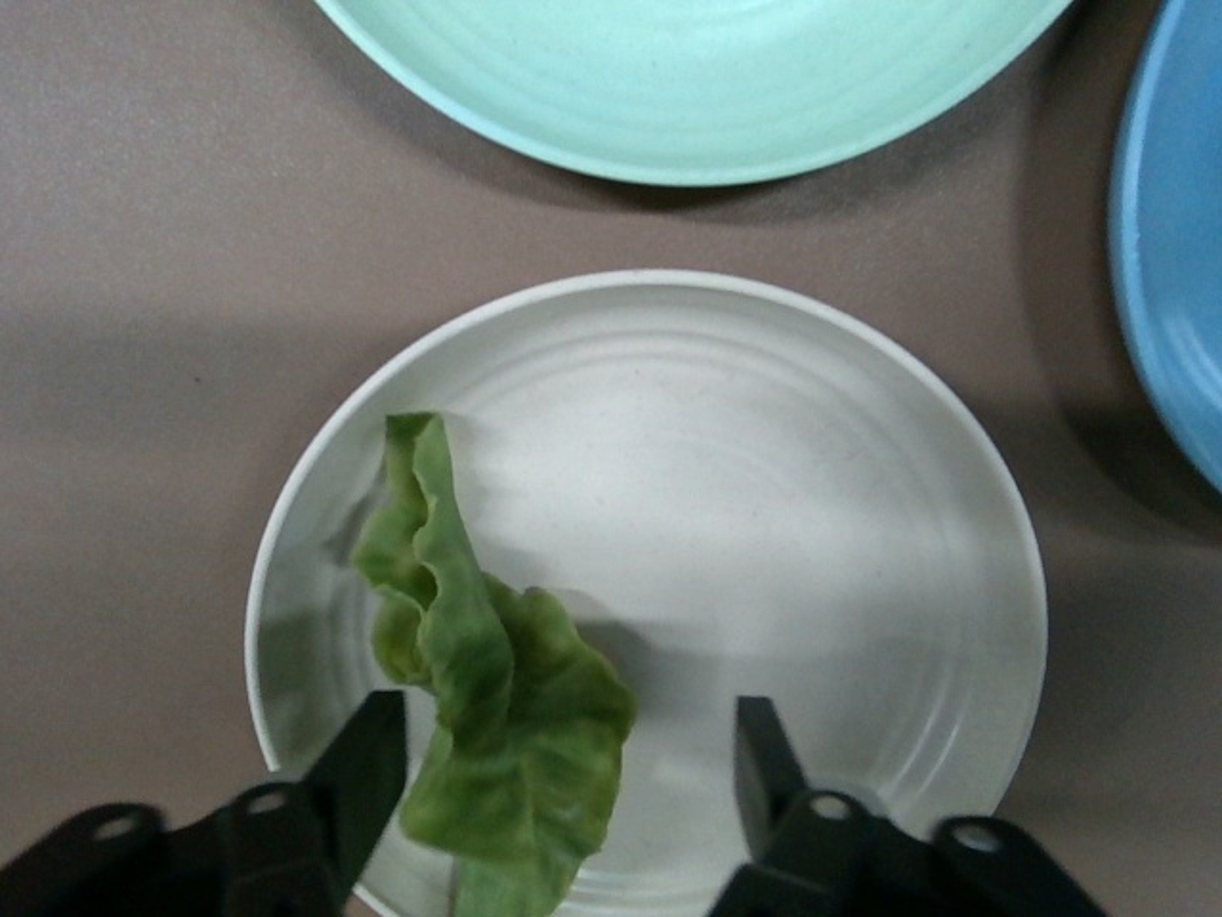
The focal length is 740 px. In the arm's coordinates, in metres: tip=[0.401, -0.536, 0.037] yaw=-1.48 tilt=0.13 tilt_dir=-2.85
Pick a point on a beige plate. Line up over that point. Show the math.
Beige plate: pixel (802, 497)
Going straight down, the gripper lands at: (570, 746)
Offset right in the picture ≈ 0.060 m
Offset up in the picture ≈ 0.047 m
Picture right, in the arm's axes = (cos(yaw), sin(yaw)) = (cos(-1.48), sin(-1.48)) = (0.091, -0.996)
Picture up, in the arm's axes = (-sin(yaw), cos(yaw)) = (0.996, 0.091)
Move = offset right × picture right + offset up × picture up = 0.060 × (0.091, -0.996) + 0.047 × (0.996, 0.091) = (0.052, -0.055) m
Target = tip + move = (0.401, -0.536) + (0.052, -0.055) = (0.453, -0.591) m
Distance to move = √(0.052² + (-0.055)²) = 0.076 m
Lined up to begin with (within 0.02 m)? 0.076 ≥ 0.02, so no
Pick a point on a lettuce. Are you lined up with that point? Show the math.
Lettuce: pixel (487, 709)
Going straight down, the gripper lands at: (570, 746)
Offset right in the picture ≈ -0.016 m
Offset up in the picture ≈ 0.014 m
Picture right, in the arm's axes = (cos(yaw), sin(yaw)) = (cos(-1.48), sin(-1.48)) = (0.091, -0.996)
Picture up, in the arm's axes = (-sin(yaw), cos(yaw)) = (0.996, 0.091)
Move = offset right × picture right + offset up × picture up = -0.016 × (0.091, -0.996) + 0.014 × (0.996, 0.091) = (0.012, 0.017) m
Target = tip + move = (0.401, -0.536) + (0.012, 0.017) = (0.413, -0.519) m
Distance to move = √(0.012² + 0.017²) = 0.021 m
Lined up (within 0.02 m)? 0.021 ≥ 0.02, so no
